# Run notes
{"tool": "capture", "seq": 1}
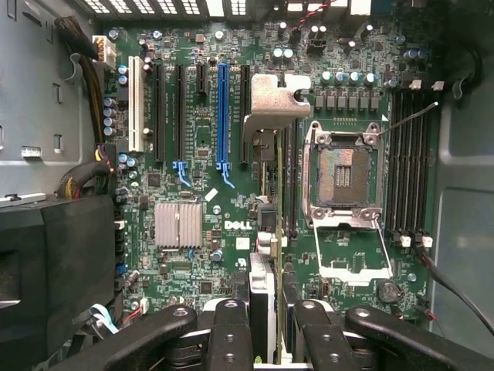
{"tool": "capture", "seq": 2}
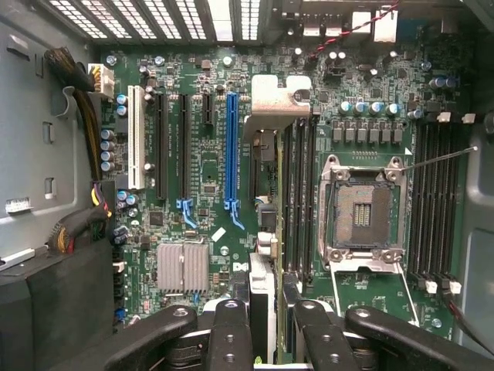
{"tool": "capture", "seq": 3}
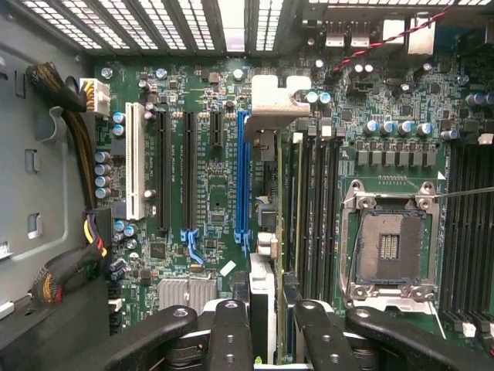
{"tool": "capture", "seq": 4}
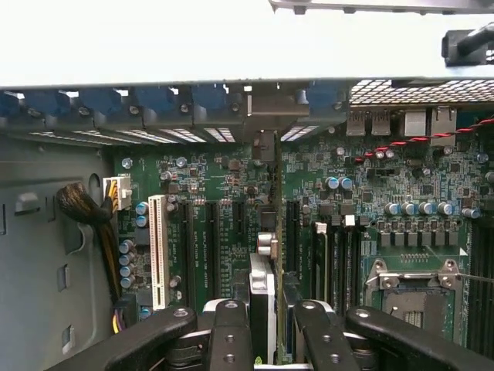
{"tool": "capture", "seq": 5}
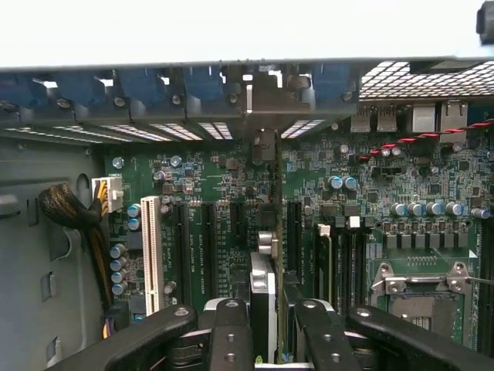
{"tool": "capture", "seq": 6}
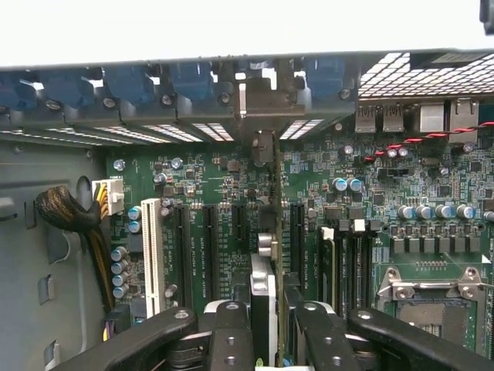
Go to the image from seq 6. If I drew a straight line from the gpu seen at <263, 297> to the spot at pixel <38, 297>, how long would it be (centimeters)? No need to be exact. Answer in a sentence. Between the gpu seen at <263, 297> and the spot at pixel <38, 297>, the distance is 12 centimeters.
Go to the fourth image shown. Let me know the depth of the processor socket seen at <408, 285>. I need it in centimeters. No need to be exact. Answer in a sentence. The camera's distance to the processor socket seen at <408, 285> comes out to 24 centimeters.
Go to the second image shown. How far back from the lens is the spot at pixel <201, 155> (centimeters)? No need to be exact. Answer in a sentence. By my estimate, the spot at pixel <201, 155> is 27 centimeters from the camera.
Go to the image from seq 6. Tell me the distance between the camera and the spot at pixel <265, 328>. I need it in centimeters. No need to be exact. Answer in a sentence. Relative to the camera, the spot at pixel <265, 328> sits at a depth of 13 centimeters.
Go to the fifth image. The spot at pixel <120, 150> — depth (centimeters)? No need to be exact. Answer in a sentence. The depth of the spot at pixel <120, 150> is 22 centimeters.
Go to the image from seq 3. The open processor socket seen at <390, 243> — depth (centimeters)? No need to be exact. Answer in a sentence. Looking through the camera, the open processor socket seen at <390, 243> is about 24 centimeters away.
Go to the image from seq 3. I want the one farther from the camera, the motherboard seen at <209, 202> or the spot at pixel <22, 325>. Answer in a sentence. Depth comparison of the motherboard seen at <209, 202> and the spot at pixel <22, 325>: the farther is the motherboard seen at <209, 202>.
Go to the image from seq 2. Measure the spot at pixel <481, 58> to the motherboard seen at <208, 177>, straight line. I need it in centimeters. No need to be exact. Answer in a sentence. The spot at pixel <481, 58> and the motherboard seen at <208, 177> are 25 centimeters apart.
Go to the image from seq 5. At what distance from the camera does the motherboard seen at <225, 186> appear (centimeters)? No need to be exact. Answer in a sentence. In camera coordinates, the motherboard seen at <225, 186> has a depth of 22 centimeters.
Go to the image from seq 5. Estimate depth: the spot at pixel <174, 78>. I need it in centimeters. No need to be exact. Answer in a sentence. The spot at pixel <174, 78> is at a depth of 10 centimeters.
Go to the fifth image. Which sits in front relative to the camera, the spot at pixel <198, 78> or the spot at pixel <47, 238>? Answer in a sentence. Weighing the spot at pixel <198, 78> against the spot at pixel <47, 238> for camera distance, the nearer is the spot at pixel <198, 78>.
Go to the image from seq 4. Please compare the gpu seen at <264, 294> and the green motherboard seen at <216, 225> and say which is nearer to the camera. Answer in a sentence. Between the gpu seen at <264, 294> and the green motherboard seen at <216, 225>, the lens is nearest to the gpu.
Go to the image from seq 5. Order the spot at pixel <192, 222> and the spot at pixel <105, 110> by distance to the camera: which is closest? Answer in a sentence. Comparing the spot at pixel <192, 222> with the spot at pixel <105, 110>, the nearer to the camera is the spot at pixel <105, 110>.
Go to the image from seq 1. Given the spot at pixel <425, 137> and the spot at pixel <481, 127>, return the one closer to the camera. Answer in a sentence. Looking at the spot at pixel <425, 137> and the spot at pixel <481, 127>, the camera sits closer to the spot at pixel <481, 127>.
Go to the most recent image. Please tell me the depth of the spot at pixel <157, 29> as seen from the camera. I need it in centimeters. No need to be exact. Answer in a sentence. The spot at pixel <157, 29> is at a depth of 6 centimeters.
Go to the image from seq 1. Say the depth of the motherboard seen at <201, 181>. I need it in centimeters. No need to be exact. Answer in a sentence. The motherboard seen at <201, 181> has a depth from the camera of 29 centimeters.
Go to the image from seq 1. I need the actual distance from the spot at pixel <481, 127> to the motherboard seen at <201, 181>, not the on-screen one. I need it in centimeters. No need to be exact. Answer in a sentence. In the real scene, the spot at pixel <481, 127> and the motherboard seen at <201, 181> are separated by 24 centimeters, point to point.
